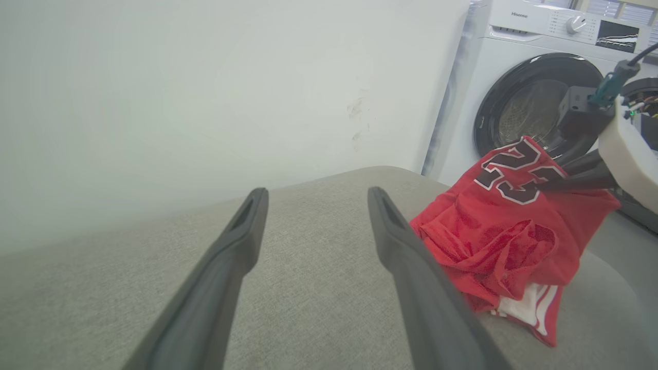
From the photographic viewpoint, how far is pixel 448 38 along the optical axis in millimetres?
938

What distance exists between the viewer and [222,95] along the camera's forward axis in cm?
51.9

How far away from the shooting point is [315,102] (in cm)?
67.2

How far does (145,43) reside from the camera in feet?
1.347

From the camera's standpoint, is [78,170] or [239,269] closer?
[239,269]

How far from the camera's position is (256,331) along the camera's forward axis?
0.204 m

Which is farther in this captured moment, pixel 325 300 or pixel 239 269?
pixel 325 300

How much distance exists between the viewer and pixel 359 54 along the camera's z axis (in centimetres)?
70.9

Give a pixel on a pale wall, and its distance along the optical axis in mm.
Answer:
[205,92], 497 mm

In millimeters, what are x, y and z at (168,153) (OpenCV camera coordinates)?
(-314, -40, 490)

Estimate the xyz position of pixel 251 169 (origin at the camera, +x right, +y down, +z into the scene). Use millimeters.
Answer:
(-188, -11, 619)

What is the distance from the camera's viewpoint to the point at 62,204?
1.336 ft

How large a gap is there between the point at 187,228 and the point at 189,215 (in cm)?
4.8

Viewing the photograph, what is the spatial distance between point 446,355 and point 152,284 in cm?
27.4

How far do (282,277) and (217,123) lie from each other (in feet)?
1.289

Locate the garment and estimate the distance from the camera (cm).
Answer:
(504, 237), 26.1 cm

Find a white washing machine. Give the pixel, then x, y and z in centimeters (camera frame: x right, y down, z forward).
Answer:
(534, 67), at (74.4, -38.3, 87.6)

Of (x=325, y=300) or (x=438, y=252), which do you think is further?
(x=438, y=252)

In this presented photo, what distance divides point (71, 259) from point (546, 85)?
133.9 cm

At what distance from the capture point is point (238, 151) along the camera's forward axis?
1.908 feet
